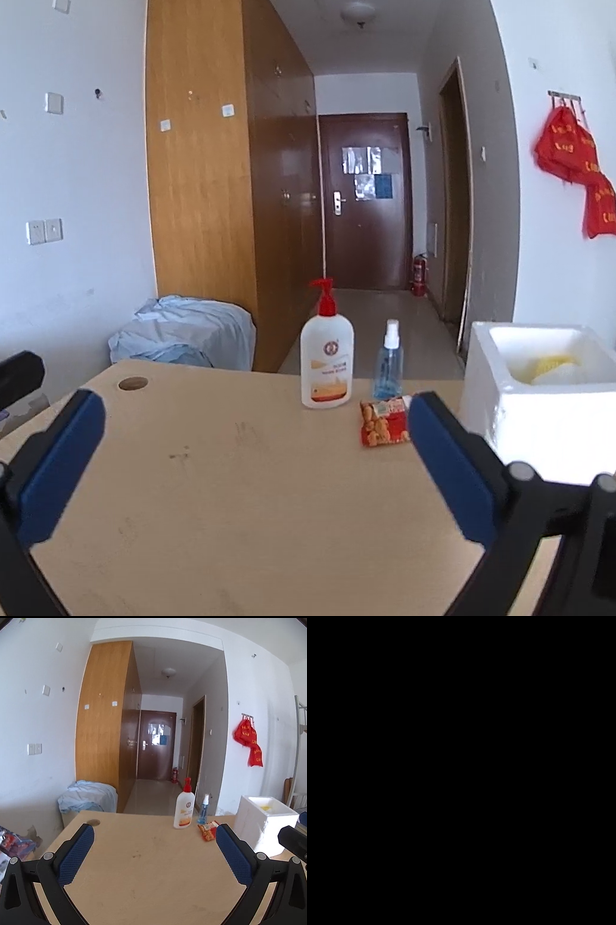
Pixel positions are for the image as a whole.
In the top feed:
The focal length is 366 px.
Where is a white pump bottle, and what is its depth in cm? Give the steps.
Pixel: (327, 360)
Edges: (300, 342), (354, 342)
Apparent span = 354 - 300 = 54 px
Actual span ≈ 7.9 cm
Depth = focal length * actual span / apparent span = 366 * 7.9 / 54 = 53.5 cm
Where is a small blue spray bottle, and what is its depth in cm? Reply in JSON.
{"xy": [389, 366], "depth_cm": 51.6}
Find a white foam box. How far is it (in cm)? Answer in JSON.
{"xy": [552, 408], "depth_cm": 21.1}
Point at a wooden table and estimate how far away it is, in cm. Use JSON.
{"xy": [231, 527], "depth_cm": 31.4}
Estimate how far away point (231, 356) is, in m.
1.661
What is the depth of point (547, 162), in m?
1.101
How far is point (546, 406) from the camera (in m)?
0.213
